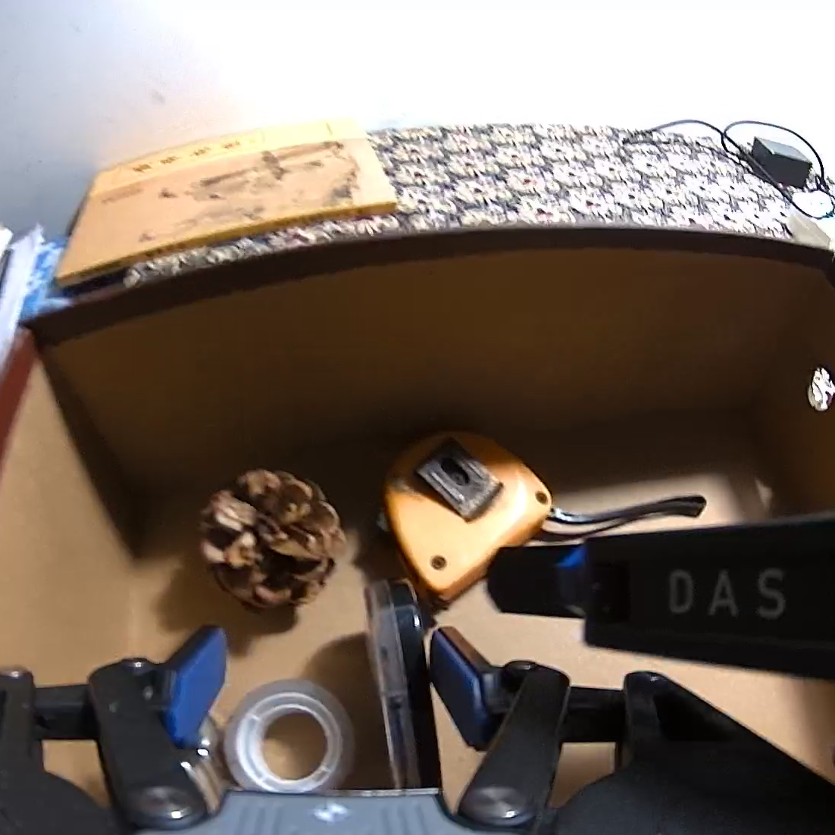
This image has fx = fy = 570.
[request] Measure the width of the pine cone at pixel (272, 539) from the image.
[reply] That'd be about 5 cm.
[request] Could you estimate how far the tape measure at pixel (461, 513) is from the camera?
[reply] It's 20 cm away.
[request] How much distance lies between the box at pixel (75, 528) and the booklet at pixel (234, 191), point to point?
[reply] Roughly 32 cm.
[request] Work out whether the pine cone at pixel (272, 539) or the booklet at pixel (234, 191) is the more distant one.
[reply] It's the booklet.
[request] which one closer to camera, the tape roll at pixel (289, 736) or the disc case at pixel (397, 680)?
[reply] The disc case, by the look of it.
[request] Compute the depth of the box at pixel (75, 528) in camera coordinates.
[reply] About 18 cm from the camera.
